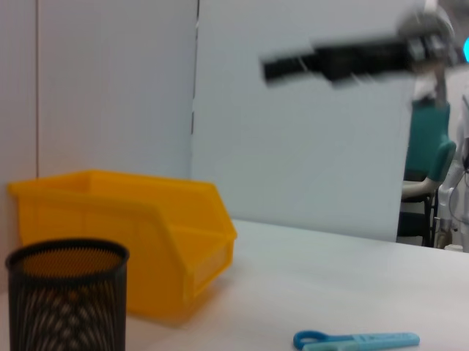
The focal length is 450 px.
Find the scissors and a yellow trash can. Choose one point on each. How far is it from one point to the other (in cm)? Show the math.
Scissors: pixel (360, 339), depth ≈ 41.6 cm
Yellow trash can: pixel (147, 242), depth ≈ 43.1 cm
Offset across the image ≈ 21.8 cm
Depth offset = 43.1 - 41.6 = 1.5 cm
Straight-line distance = √(offset across the image² + depth offset²) = √(21.8² + 1.5²) = 21.9 cm
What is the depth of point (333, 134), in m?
0.80
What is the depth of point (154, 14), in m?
0.71
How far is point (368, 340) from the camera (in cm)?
41.7
